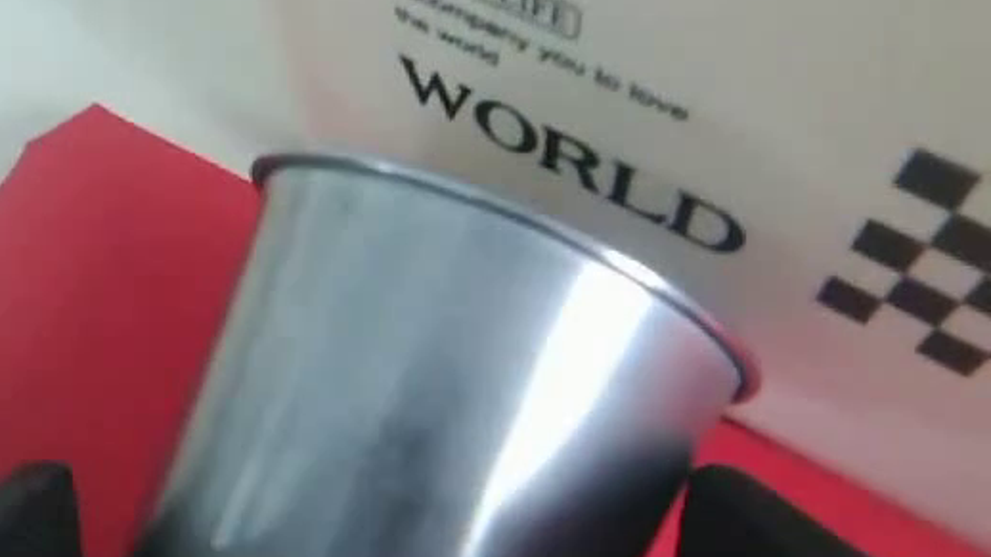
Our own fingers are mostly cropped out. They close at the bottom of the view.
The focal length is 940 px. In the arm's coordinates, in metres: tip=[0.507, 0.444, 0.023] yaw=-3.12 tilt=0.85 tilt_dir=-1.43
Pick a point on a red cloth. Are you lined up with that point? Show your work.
Red cloth: pixel (54, 339)
Where the gripper would land if it went straight down: (388, 533)
Offset right in the picture ≈ -0.066 m
Offset up in the picture ≈ 0.042 m
Picture right, in the arm's axes = (cos(yaw), sin(yaw)) = (cos(-3.12), sin(-3.12)) = (-1.000, -0.022)
Picture up, in the arm's axes = (-sin(yaw), cos(yaw)) = (0.022, -1.000)
Move = offset right × picture right + offset up × picture up = -0.066 × (-1.000, -0.022) + 0.042 × (0.022, -1.000) = (0.067, -0.041) m
New position = tip + move = (0.507, 0.444) + (0.067, -0.041) = (0.574, 0.403) m
Length of the move = √(0.067² + (-0.041)²) = 0.079 m
Lined up (within 0.02 m)? 0.079 ≥ 0.02, so no
